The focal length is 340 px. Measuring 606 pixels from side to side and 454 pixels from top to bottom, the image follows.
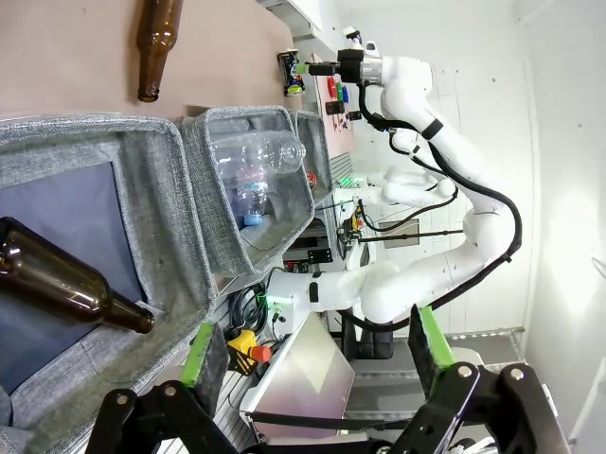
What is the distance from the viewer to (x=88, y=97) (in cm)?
29.4

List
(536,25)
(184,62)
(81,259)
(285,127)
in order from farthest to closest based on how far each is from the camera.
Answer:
(536,25) → (285,127) → (184,62) → (81,259)

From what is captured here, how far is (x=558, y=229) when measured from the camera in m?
2.58

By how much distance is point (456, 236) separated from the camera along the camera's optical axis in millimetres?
3350

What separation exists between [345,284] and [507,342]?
3.84 metres

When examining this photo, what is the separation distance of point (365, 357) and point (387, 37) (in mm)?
3016

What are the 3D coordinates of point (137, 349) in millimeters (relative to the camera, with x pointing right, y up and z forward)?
(-178, -126, 324)

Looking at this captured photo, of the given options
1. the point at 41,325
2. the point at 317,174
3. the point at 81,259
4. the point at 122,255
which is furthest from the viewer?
the point at 317,174

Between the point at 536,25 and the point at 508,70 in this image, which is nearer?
the point at 536,25

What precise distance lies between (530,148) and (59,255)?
3.67 meters

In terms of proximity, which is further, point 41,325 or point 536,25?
point 536,25

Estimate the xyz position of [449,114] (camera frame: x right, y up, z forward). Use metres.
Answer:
(1.387, 1.120, 2.931)

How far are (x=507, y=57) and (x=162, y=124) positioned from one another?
339.9 cm

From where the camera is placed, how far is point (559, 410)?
2.40 metres

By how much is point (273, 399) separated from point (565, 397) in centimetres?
317.6

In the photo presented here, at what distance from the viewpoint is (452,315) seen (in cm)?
380.2

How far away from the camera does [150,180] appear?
0.34 meters

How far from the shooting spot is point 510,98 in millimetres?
2685

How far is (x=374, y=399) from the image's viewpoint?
3.31m

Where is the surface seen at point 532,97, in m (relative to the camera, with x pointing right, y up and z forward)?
(2.206, 1.298, 2.597)

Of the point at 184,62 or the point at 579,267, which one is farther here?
the point at 579,267

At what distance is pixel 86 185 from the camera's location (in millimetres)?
293

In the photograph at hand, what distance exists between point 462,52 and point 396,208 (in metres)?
1.69
